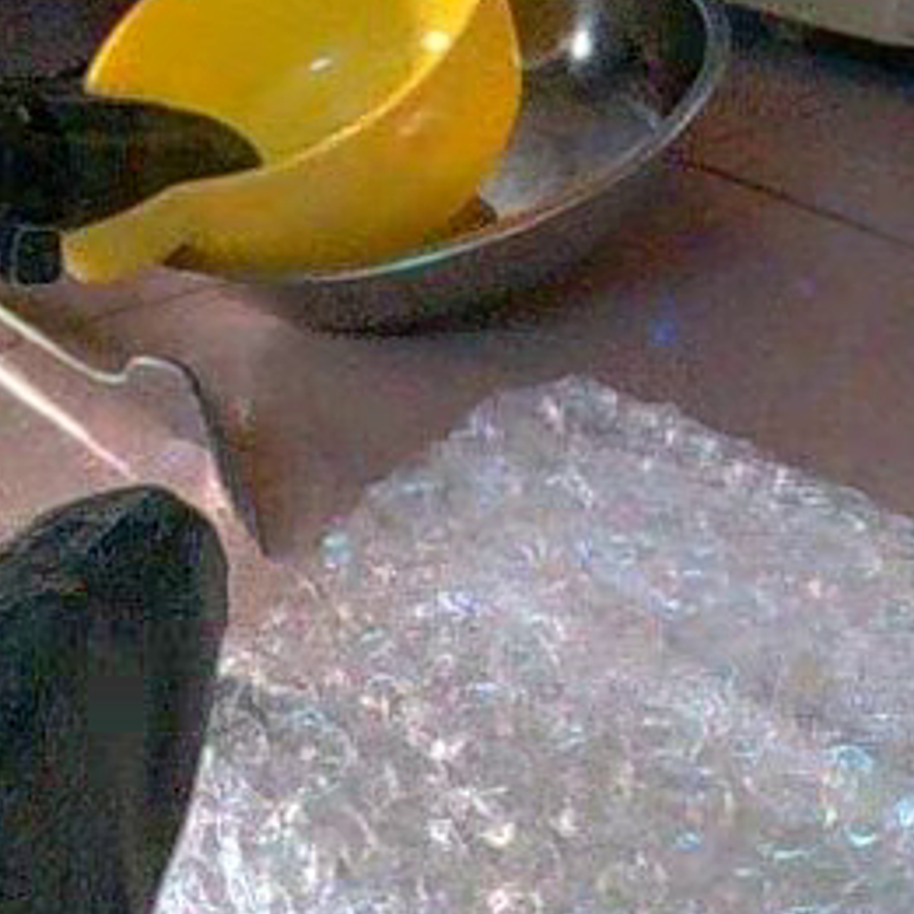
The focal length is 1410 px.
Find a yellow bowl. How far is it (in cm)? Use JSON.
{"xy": [334, 57], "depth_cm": 38.8}
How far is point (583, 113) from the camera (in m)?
0.421
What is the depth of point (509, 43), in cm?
34.6
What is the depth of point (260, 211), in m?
0.319
